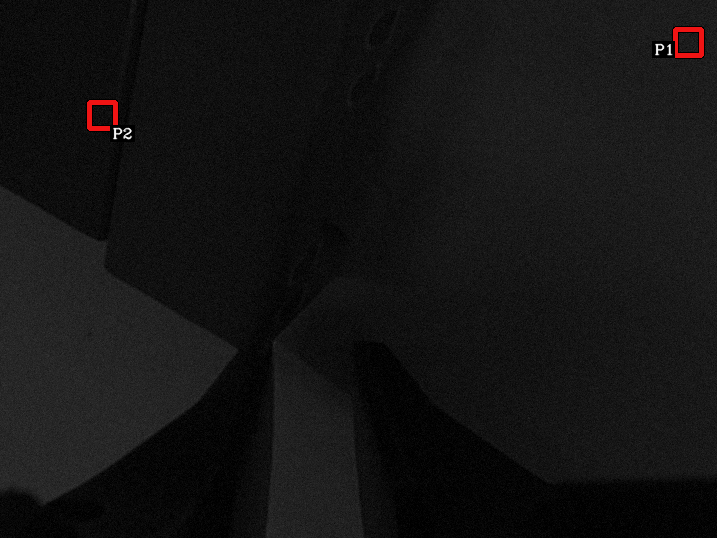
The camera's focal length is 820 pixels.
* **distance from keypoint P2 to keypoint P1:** 3.3 inches
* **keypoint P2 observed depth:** 4.7 inches
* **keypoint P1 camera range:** 4.3 inches
